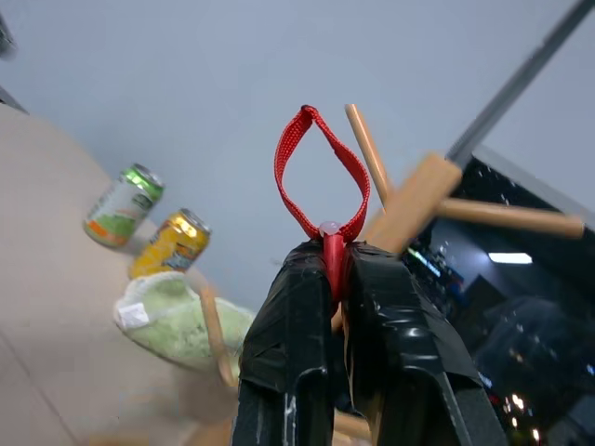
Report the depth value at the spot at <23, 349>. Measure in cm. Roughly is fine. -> 27
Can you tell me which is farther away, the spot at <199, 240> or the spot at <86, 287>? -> spot at <199, 240>
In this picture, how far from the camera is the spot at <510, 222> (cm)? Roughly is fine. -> 18
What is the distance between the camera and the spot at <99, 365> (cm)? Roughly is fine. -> 31
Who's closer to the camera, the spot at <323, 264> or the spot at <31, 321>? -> spot at <323, 264>
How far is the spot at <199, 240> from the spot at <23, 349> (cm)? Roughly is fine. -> 22
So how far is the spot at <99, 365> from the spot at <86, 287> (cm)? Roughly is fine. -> 11
